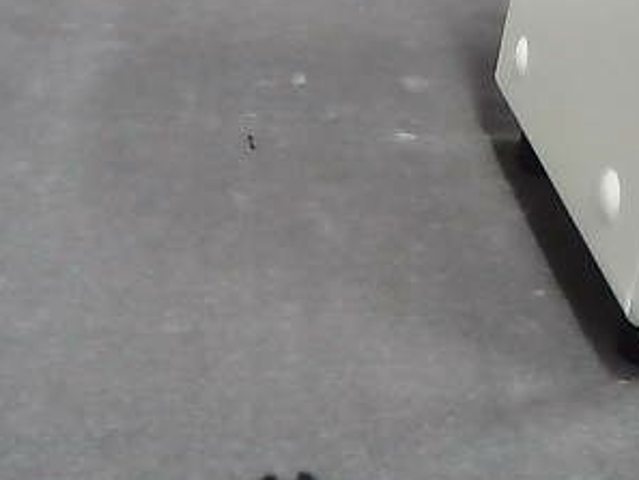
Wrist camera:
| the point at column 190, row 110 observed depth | 49.4cm |
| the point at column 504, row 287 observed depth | 38.0cm |
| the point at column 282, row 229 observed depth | 40.3cm |
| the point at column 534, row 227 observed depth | 42.1cm |
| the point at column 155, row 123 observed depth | 47.6cm |
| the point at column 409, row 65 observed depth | 56.8cm |
